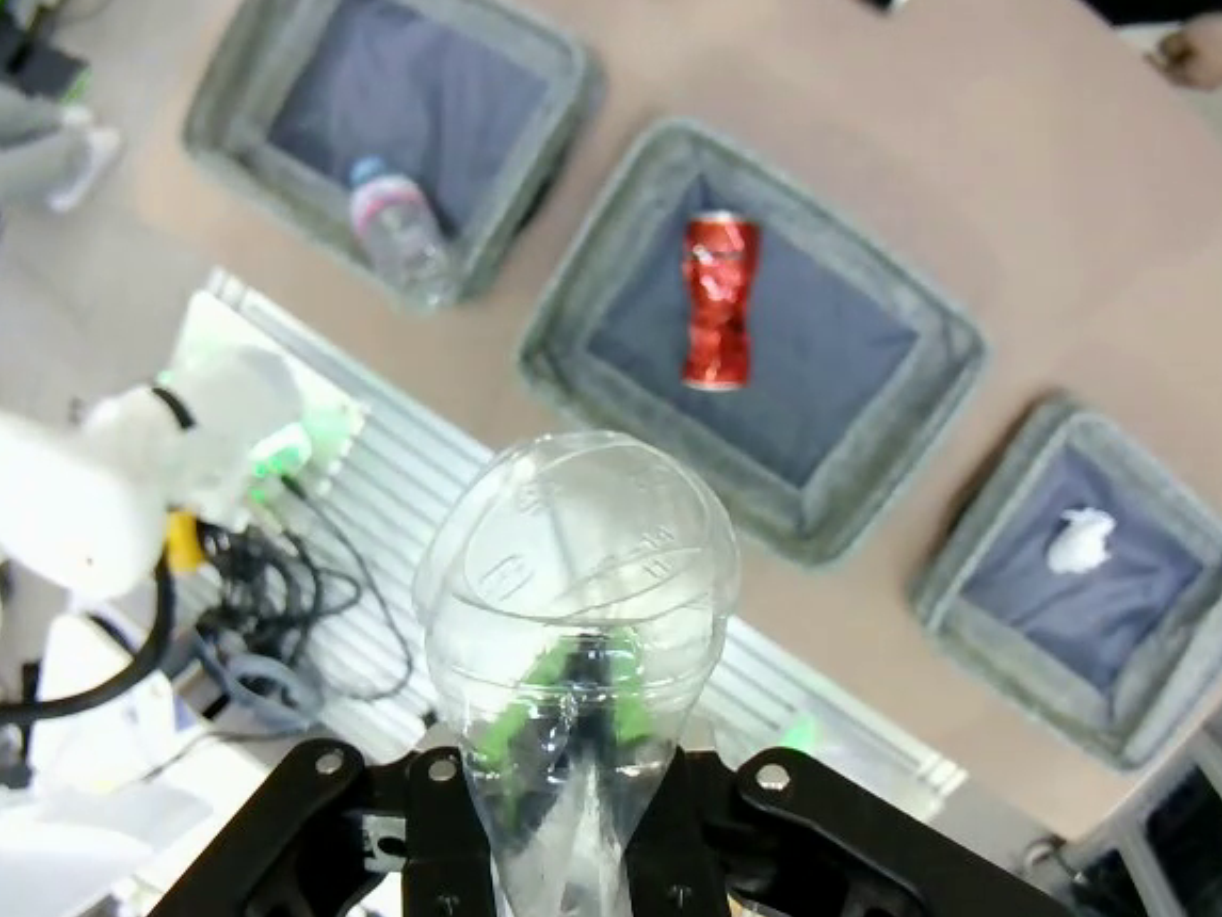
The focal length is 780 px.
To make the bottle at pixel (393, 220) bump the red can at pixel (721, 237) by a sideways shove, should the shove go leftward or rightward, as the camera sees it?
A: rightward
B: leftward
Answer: A
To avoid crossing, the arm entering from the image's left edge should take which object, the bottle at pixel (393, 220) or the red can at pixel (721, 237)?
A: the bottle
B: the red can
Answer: A
